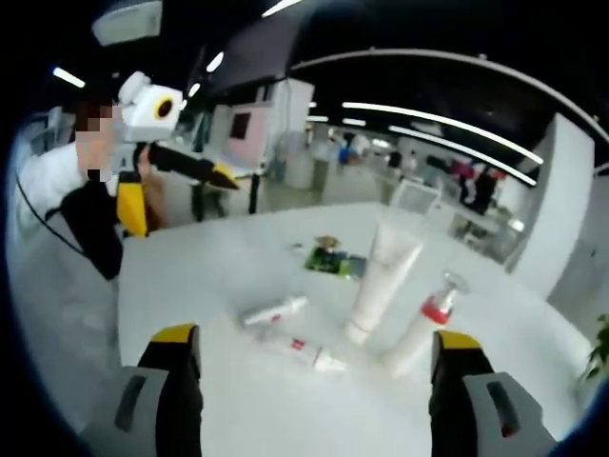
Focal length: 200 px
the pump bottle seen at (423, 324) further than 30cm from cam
No.
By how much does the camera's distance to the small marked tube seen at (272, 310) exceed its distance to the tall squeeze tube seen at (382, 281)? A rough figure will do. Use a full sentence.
The small marked tube seen at (272, 310) sits deeper in the scene than the tall squeeze tube seen at (382, 281), by 5cm.
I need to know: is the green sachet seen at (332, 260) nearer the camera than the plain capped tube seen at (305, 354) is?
No.
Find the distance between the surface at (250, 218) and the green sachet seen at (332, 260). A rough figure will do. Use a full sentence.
Measured point to point, the surface at (250, 218) and the green sachet seen at (332, 260) are 30cm apart.
